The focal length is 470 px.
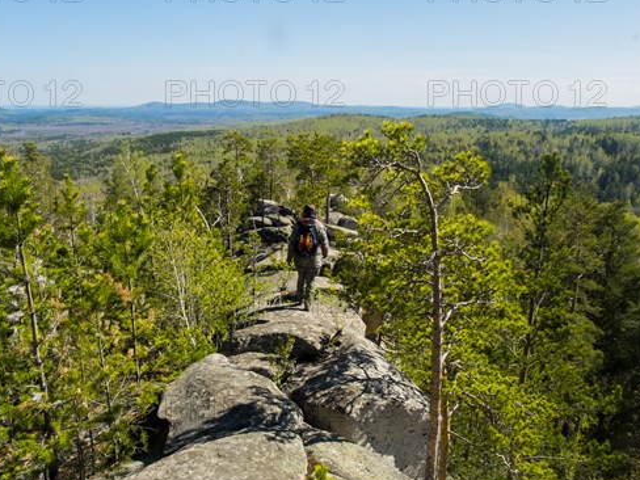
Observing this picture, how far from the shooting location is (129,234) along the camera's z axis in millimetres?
11532

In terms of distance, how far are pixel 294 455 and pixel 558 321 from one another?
2480 centimetres

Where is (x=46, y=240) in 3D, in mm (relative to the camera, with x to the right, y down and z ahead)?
(-8901, 21, 14954)

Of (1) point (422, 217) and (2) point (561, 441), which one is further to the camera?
(2) point (561, 441)

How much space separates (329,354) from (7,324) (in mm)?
8858

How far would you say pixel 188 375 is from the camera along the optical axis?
39.6 feet

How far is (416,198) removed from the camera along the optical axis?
11.4m

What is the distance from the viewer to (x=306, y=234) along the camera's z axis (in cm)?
1512

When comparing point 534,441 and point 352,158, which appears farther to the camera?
point 534,441

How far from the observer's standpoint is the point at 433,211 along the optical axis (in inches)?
409

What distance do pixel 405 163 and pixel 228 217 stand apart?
31.9m

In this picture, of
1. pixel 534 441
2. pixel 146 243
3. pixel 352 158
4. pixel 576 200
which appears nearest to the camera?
pixel 352 158

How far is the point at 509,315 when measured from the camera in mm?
12943

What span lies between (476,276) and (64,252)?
1435 cm

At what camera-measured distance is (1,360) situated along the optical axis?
10642 mm

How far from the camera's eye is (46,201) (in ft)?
156

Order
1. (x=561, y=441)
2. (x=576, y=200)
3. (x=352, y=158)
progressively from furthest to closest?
(x=576, y=200)
(x=561, y=441)
(x=352, y=158)

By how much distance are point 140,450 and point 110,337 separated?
2.97 m

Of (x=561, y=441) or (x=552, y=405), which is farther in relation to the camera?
(x=561, y=441)

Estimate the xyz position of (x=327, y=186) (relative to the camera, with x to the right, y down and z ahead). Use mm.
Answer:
(646, -5091, 45397)

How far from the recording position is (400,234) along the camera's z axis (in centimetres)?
1118

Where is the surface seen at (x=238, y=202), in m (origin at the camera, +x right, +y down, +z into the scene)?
(-7.47, -3.40, 42.64)

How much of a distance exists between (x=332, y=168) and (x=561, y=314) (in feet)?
79.8
